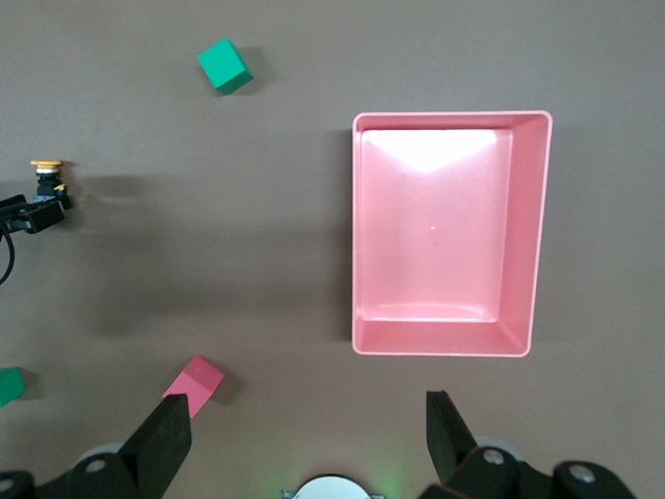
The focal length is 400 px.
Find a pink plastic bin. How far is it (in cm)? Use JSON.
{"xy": [449, 184], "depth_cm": 60.1}
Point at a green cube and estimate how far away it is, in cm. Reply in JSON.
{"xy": [222, 62], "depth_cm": 53.8}
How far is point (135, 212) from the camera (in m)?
0.64
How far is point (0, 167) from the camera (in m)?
0.64
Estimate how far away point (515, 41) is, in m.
0.56
